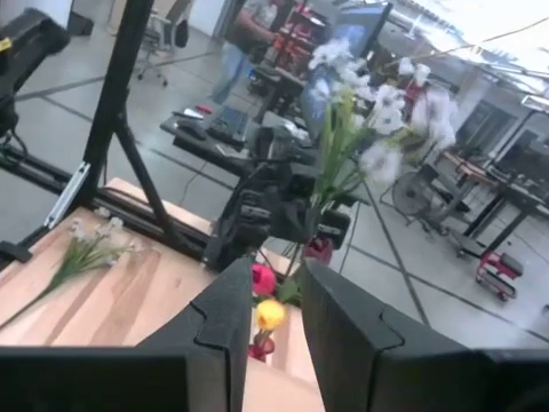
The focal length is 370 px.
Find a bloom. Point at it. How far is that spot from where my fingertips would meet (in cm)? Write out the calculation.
Where the fingertips would meet: pixel (275, 271), depth ≈ 10.9 cm
Bloom: pixel (270, 309), depth ≈ 39.8 cm
Forward = object depth - fingertip depth = 39.8 - 10.9 = 28.9 cm
Right of the fingertips ≈ 2.2 cm
Down from the fingertips ≈ 9.1 cm
Total distance = √(forward² + right² + down²) = √(28.9² + 2.2² + 9.1²) = 30.4 cm
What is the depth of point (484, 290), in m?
3.792
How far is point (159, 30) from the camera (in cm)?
466.4
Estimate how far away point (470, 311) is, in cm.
326.1
